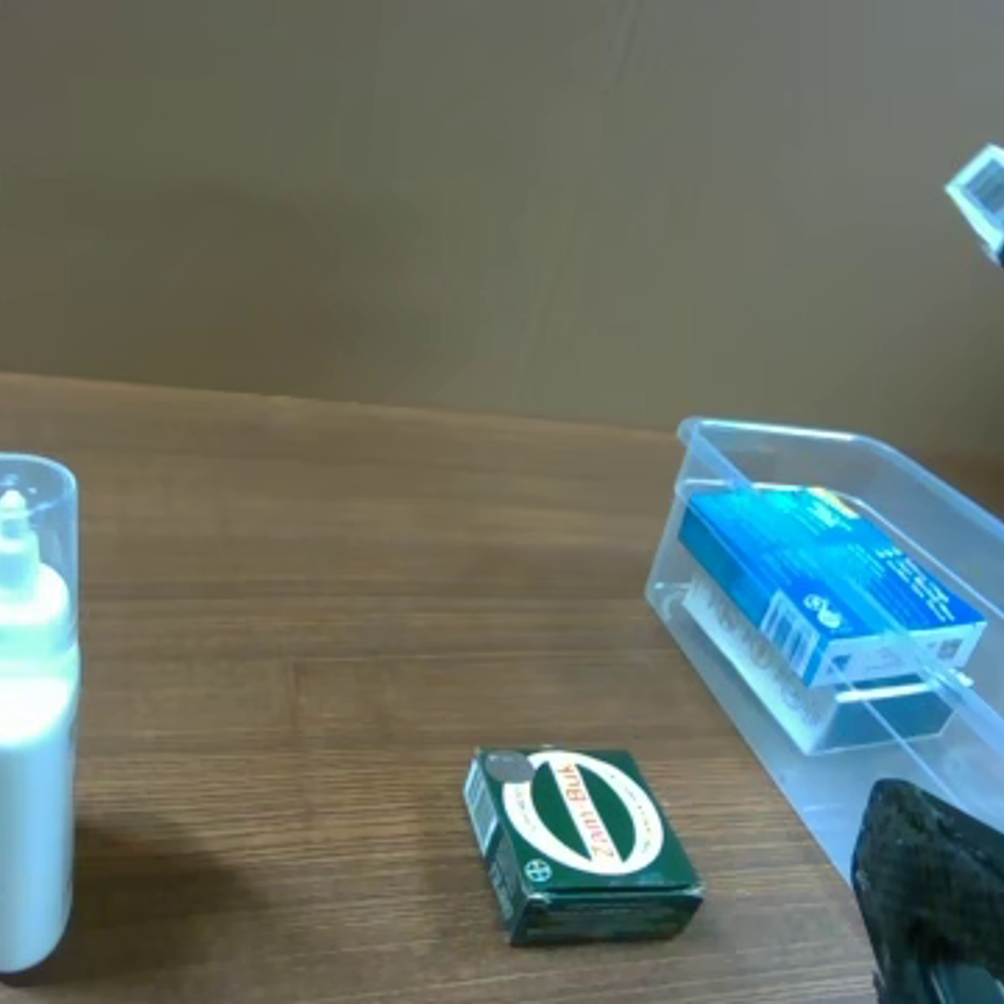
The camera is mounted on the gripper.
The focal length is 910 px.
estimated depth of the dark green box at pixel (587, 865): 28.6 centimeters
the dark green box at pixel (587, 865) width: 6.5 centimeters
